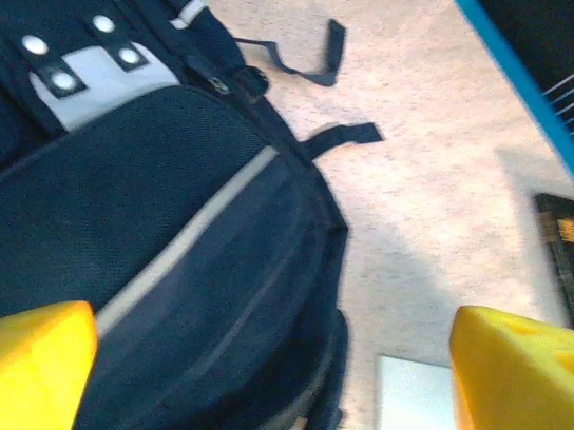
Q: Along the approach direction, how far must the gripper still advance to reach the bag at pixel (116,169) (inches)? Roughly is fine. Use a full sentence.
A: The along-axis distance from the fingertips to the bag at pixel (116,169) works out to 7 inches.
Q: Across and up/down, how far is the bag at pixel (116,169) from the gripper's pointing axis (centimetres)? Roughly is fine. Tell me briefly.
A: Move 10 centimetres to the left and 5 centimetres down.
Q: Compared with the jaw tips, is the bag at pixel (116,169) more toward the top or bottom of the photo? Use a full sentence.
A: The bag at pixel (116,169) is nearer the top of the photo than the jaw tips.
